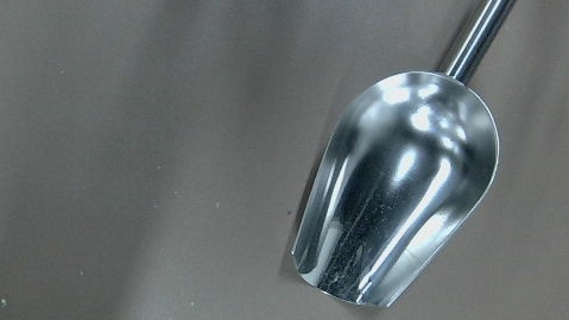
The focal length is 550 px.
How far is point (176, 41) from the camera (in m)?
0.345
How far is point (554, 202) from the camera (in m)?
0.366
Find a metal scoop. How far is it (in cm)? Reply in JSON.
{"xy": [408, 165], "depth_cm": 32.9}
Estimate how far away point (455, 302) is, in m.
0.359
